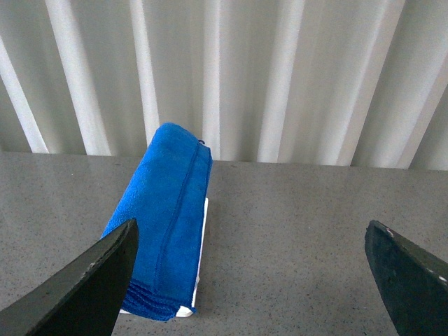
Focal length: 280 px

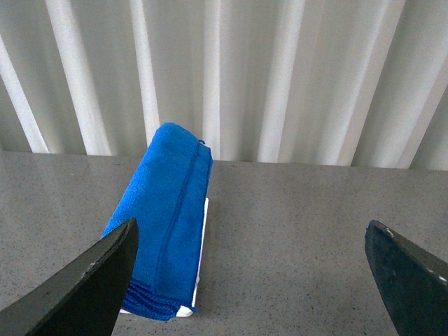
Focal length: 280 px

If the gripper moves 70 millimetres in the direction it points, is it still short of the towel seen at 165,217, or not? yes
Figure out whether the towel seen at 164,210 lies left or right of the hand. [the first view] left
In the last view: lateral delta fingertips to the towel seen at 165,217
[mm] left by 76 millimetres
